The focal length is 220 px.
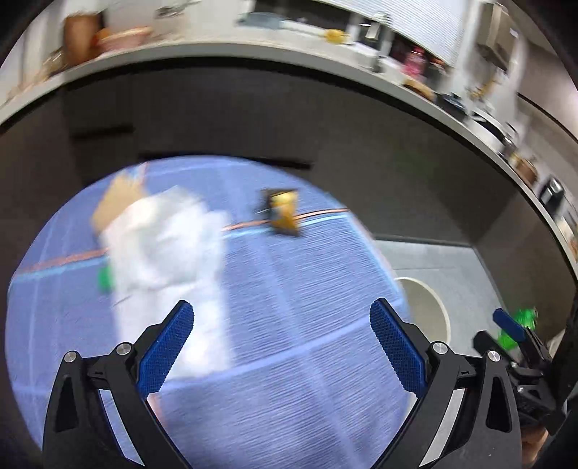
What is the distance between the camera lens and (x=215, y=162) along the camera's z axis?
1.219 feet

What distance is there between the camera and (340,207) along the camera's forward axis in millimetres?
351

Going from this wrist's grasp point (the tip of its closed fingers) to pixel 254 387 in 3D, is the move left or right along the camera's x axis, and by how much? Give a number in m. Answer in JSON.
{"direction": "left", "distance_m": 0.025}

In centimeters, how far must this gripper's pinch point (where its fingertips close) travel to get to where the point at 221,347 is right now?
9.6

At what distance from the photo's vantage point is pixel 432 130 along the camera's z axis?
26.65 inches

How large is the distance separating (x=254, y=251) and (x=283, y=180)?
16.5 cm

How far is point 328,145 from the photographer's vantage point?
2.430 feet

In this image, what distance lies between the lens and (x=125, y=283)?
18.4 cm

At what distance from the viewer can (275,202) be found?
0.277 metres

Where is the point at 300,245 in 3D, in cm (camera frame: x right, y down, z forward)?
(2.1, 0.3, 28.1)

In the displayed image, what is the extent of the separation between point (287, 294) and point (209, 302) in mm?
81

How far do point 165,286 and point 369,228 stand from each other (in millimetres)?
1097

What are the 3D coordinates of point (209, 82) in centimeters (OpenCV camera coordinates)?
(-22.6, -48.9, 51.9)

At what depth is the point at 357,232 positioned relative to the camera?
31.5cm

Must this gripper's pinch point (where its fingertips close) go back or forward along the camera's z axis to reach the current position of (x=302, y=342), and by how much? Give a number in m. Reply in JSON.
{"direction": "forward", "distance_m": 0.067}

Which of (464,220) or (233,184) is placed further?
(464,220)

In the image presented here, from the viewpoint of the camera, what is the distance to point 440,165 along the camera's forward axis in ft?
2.667

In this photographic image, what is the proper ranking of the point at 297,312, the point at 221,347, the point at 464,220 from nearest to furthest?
1. the point at 221,347
2. the point at 297,312
3. the point at 464,220

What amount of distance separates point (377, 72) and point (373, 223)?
854mm

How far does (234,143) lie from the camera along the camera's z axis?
69.9cm

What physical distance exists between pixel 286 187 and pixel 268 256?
146mm

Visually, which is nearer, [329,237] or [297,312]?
[297,312]

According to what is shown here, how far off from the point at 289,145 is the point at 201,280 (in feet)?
2.144

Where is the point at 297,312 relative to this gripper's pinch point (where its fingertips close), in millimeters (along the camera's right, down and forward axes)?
(15, 37, 88)

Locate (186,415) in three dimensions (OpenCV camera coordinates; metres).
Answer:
(-0.080, 0.144, 0.129)

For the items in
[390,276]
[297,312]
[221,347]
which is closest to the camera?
[221,347]
